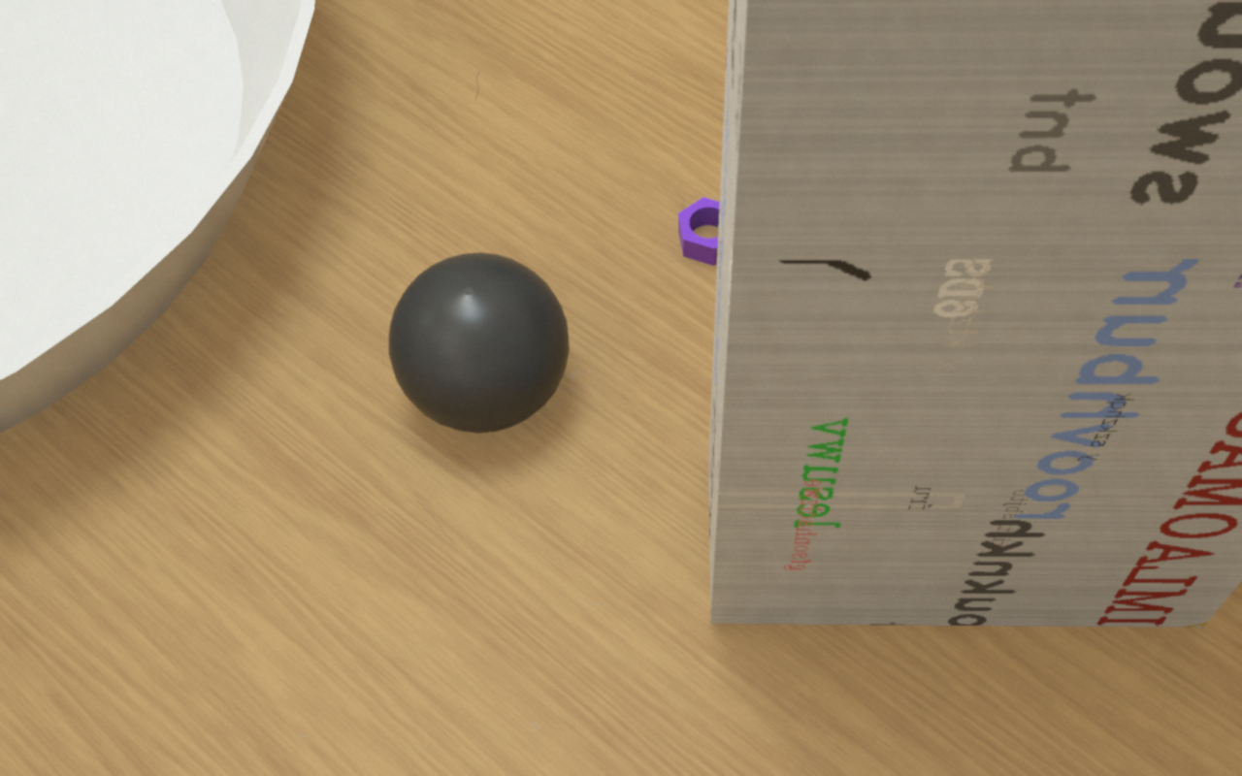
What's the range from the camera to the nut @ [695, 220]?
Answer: 13.1 in
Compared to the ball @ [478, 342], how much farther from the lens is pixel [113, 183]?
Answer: 2.4 in
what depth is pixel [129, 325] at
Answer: 12.0 in
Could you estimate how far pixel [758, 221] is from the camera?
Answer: 6.9 in
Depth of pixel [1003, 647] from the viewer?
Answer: 11.1 in
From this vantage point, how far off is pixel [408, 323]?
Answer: 11.3 in
